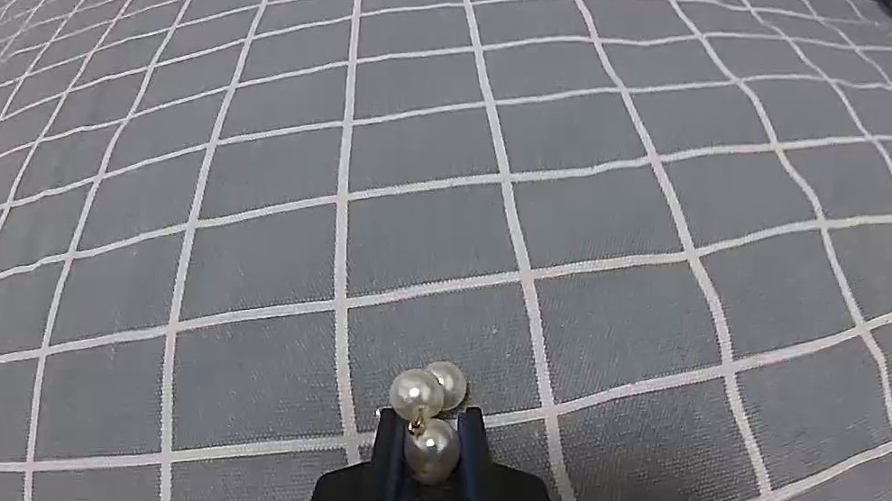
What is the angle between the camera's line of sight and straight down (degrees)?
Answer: 36°.
